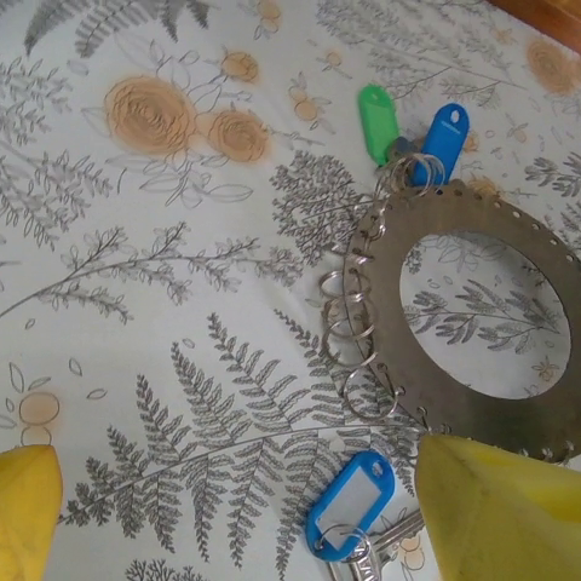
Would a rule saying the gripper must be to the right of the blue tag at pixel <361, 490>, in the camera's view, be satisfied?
no

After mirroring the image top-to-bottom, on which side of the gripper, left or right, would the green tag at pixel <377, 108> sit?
right

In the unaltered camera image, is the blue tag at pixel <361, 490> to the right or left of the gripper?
right

